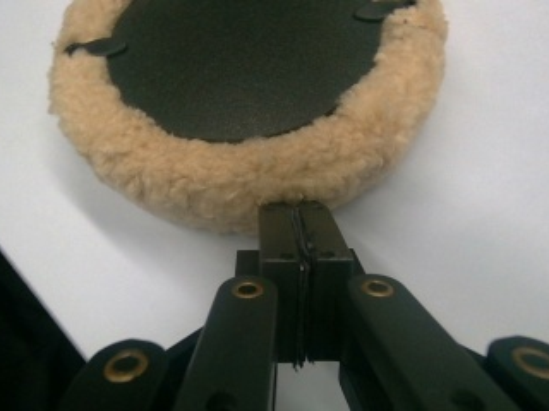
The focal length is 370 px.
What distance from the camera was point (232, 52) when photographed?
0.114m

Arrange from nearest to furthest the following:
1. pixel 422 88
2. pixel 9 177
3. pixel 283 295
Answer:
pixel 283 295
pixel 422 88
pixel 9 177

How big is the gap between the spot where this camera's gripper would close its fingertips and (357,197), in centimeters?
2.7

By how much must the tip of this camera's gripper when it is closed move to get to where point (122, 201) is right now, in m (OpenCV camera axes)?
(-0.055, -0.010, 0.011)

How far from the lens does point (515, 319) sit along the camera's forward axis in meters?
0.105

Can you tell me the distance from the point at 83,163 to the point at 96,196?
0.051 ft

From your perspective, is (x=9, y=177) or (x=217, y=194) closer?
(x=217, y=194)

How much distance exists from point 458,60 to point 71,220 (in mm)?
153

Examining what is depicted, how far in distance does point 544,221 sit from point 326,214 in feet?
0.246

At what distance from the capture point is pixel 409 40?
11.1 centimetres

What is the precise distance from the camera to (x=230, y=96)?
0.340 feet

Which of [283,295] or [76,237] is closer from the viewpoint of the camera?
[283,295]

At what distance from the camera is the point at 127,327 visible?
0.105 metres

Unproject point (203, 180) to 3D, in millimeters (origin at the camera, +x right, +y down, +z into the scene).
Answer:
(-18, -6, 92)

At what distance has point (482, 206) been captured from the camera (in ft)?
0.392

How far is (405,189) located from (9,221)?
5.22 inches

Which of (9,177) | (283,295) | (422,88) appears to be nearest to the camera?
(283,295)

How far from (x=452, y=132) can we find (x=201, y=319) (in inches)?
4.09

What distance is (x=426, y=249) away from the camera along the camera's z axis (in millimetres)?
114

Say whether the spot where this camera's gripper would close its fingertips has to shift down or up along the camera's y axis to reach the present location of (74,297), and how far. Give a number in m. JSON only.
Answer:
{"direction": "down", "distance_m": 0.019}

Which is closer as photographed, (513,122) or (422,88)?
(422,88)

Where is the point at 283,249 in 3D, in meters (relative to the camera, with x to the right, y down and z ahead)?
(0.002, 0.009, 0.077)

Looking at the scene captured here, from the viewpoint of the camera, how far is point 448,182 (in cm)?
12.3

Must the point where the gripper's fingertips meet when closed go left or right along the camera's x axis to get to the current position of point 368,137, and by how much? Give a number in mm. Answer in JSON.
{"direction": "right", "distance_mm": 20}

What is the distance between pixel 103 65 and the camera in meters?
0.110

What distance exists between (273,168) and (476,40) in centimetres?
11.2

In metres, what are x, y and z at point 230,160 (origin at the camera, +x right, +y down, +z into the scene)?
(-0.011, -0.012, 0.094)
